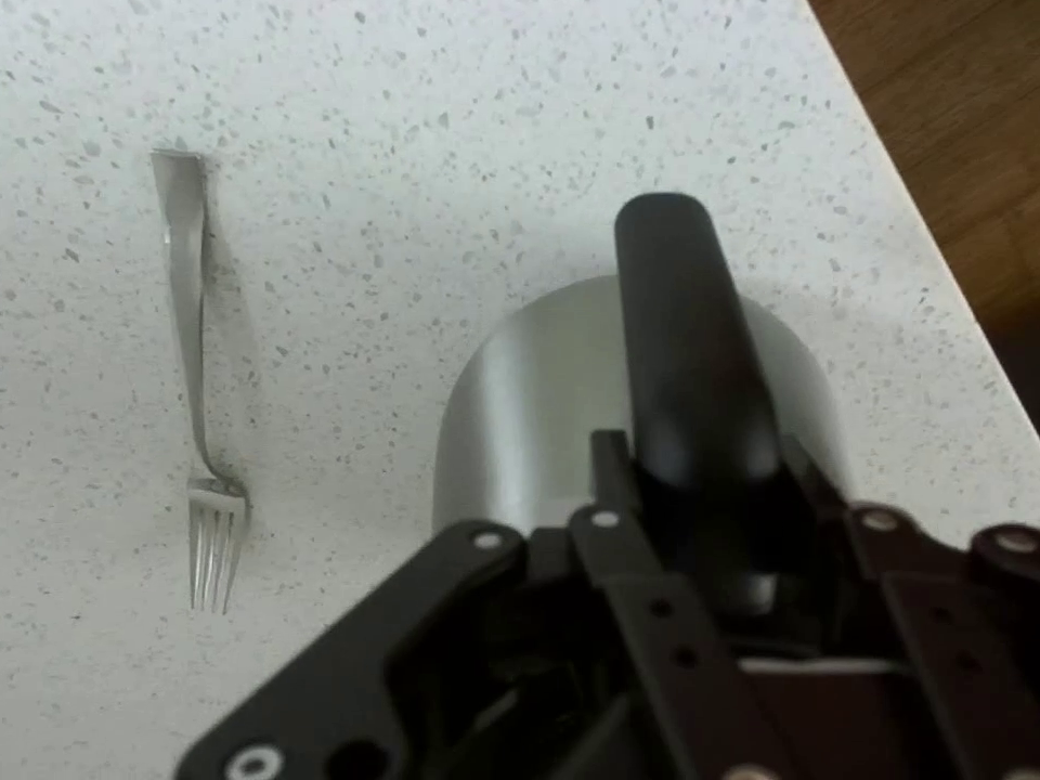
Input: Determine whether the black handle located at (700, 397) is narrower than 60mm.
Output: yes
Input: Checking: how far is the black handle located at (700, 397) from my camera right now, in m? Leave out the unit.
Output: 0.147
